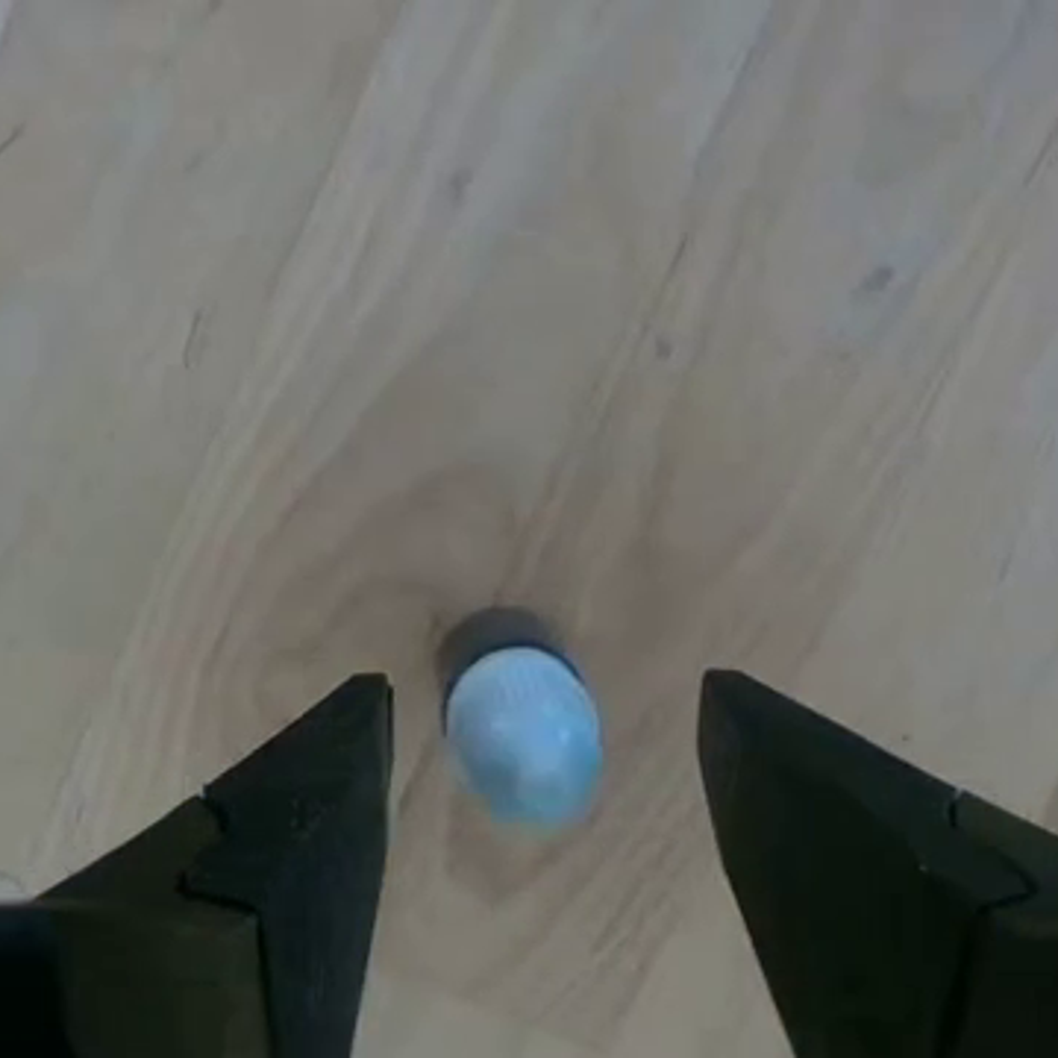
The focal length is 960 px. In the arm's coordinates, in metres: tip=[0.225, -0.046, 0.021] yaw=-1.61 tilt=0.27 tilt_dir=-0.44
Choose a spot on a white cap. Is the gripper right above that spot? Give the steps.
White cap: at (521, 733)
Spot straight below the gripper: (533, 697)
Offset right in the picture: about -0.002 m
Offset up in the picture: about -0.004 m
Picture right, in the arm's axes = (cos(yaw), sin(yaw)) = (cos(-1.61), sin(-1.61)) = (-0.039, -0.999)
Picture up, in the arm's axes = (-sin(yaw), cos(yaw)) = (0.999, -0.039)
Move = offset right * picture right + offset up * picture up = -0.002 * (-0.039, -0.999) + (-0.004) * (0.999, -0.039) = (-0.004, 0.002) m
Target = tip + move = (0.225, -0.046) + (-0.004, 0.002) = (0.221, -0.044) m
Distance to move = sqrt((-0.004)^2 + 0.002^2) = 0.004 m
Lined up (within 0.02 m)? 0.004 < 0.02, so yes
